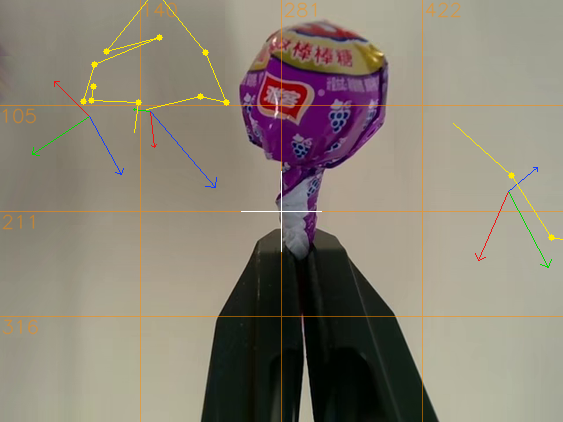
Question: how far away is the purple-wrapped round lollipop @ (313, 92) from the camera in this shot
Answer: Around 0.067 m.

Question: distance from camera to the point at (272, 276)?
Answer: Estimated at 0.071 m.

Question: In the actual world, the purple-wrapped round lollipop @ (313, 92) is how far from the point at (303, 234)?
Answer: I'd say 0.030 m.

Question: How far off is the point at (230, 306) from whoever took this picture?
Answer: I'd estimate 0.067 m.

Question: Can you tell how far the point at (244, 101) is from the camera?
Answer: About 0.074 m.

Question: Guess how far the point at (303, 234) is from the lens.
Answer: Around 0.078 m.

